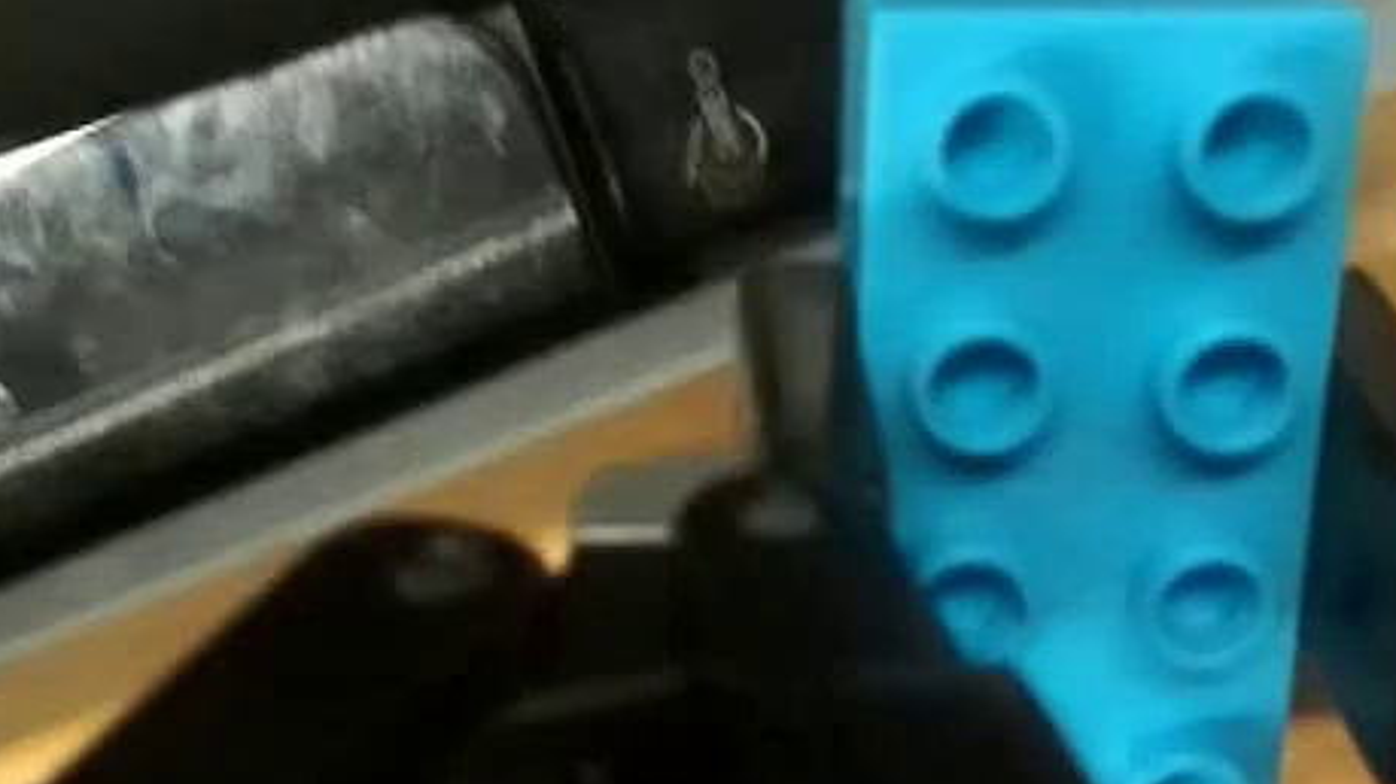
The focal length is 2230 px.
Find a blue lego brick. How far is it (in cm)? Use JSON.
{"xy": [1102, 107], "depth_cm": 14.4}
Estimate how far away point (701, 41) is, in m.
0.283
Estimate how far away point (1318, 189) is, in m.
0.144
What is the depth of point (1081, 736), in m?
0.155
